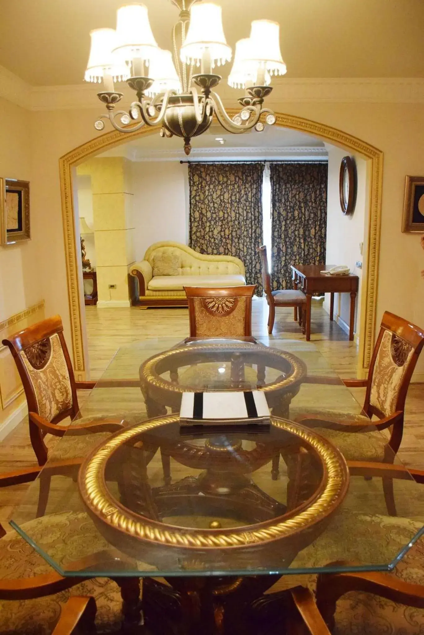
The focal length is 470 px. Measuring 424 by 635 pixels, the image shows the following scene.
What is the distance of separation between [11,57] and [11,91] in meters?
0.44

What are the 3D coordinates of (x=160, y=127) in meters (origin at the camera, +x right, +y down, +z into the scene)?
(-0.38, -1.41, 3.53)

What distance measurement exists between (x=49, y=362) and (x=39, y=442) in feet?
1.30

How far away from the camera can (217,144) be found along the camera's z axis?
23.8 feet

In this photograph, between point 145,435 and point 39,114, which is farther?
point 39,114

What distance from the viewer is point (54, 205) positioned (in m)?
3.85

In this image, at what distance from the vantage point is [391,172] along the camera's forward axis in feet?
12.4

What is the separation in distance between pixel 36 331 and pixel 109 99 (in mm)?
1090

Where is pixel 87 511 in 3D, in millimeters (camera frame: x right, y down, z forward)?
(-326, 507, 1242)

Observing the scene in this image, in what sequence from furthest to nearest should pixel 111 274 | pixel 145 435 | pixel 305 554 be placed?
pixel 111 274, pixel 145 435, pixel 305 554

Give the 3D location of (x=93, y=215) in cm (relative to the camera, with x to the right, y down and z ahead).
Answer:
(-190, -165, 762)

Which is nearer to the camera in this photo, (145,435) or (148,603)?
(148,603)

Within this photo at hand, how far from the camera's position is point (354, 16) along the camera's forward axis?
2.39 meters

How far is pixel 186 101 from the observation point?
196cm

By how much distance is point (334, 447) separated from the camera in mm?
1553

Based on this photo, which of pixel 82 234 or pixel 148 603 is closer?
pixel 148 603

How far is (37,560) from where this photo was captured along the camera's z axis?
1.40 metres

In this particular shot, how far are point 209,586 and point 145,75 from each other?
1752 millimetres

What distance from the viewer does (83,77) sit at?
3355 millimetres

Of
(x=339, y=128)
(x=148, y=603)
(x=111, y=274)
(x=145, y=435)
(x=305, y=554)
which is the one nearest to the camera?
(x=305, y=554)

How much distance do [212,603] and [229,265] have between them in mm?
7129

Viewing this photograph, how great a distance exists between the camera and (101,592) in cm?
134

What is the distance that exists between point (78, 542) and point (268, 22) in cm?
185
